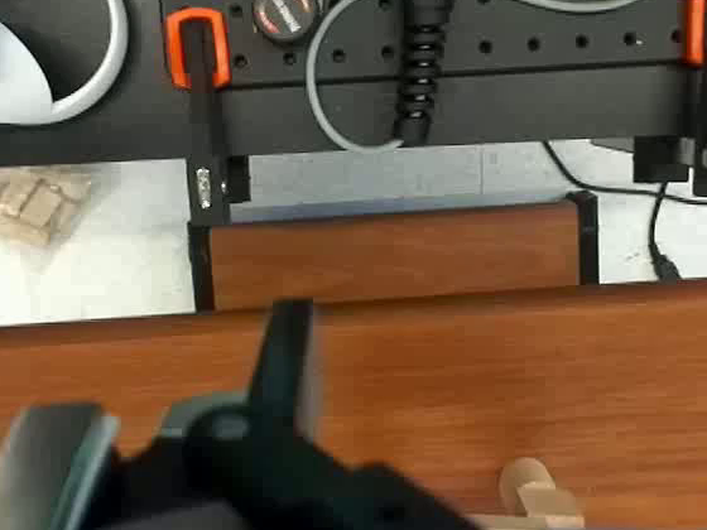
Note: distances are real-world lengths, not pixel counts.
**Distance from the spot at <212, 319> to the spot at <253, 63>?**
0.136 metres

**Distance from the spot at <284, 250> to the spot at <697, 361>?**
0.687 metres

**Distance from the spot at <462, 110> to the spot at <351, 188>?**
0.713 metres

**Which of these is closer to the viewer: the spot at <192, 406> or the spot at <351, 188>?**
The spot at <192, 406>

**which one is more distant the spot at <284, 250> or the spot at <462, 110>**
The spot at <284, 250>

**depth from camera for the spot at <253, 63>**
0.471 metres

